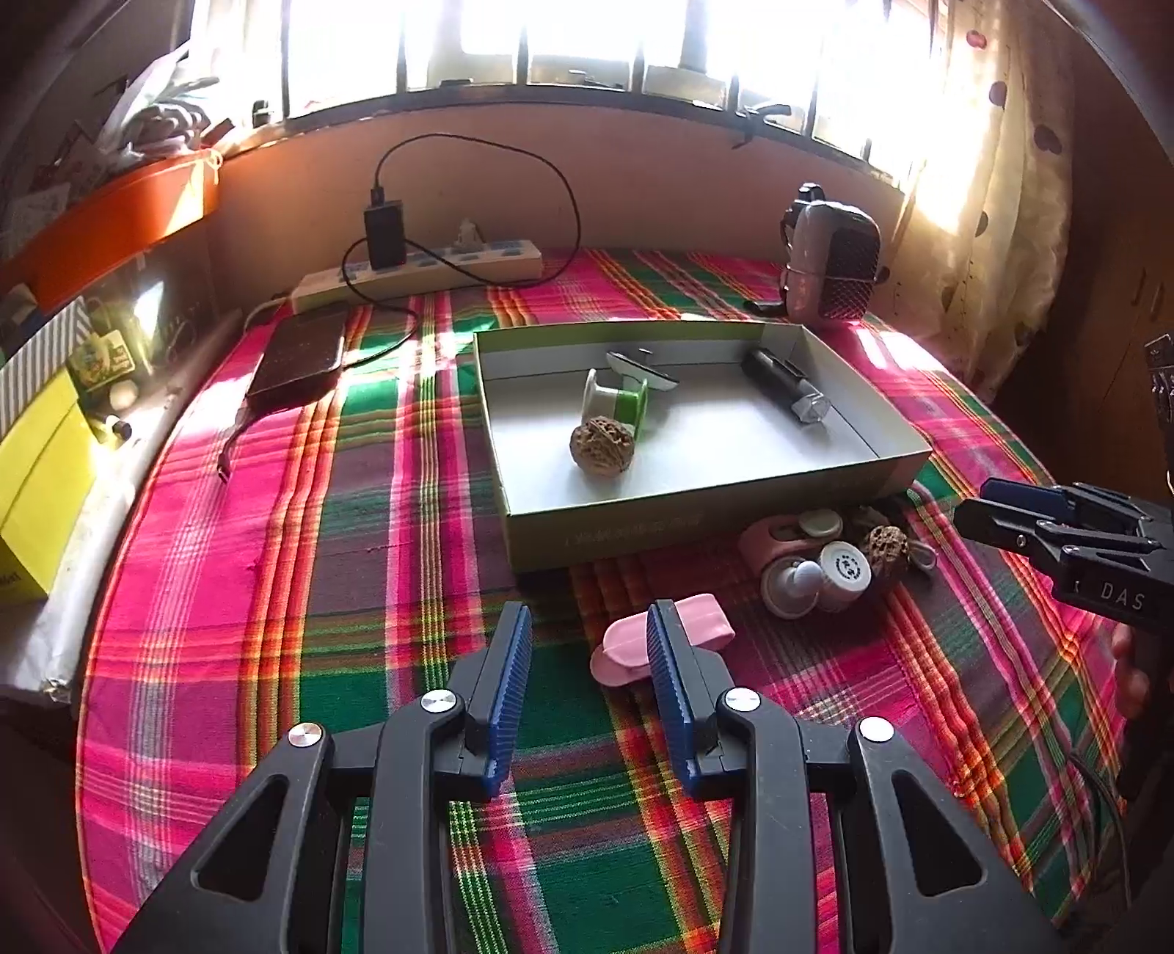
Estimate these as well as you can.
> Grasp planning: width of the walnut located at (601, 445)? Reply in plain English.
Just about 1.2 in.
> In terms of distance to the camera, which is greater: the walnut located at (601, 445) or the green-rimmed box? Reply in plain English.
The green-rimmed box, I'd say.
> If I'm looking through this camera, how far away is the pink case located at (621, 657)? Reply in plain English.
Depth: 5.3 in.
